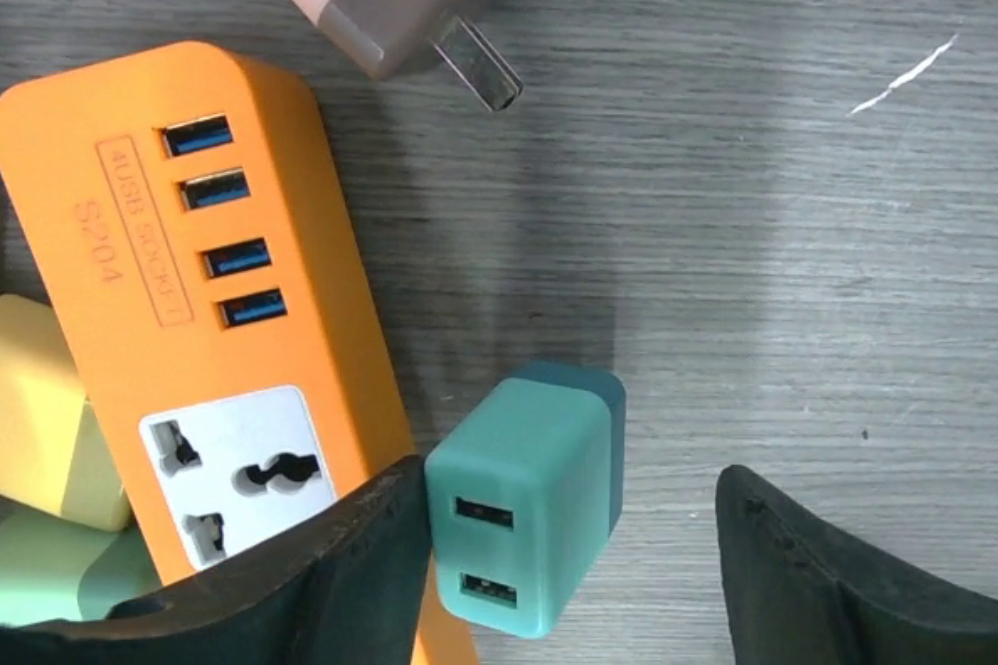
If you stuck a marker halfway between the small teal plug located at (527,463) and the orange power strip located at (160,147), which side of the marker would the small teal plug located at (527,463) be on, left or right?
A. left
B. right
B
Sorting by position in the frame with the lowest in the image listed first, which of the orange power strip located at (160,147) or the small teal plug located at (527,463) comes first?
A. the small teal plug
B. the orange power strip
A
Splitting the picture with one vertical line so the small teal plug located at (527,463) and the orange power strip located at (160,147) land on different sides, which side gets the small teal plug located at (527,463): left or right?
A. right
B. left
A
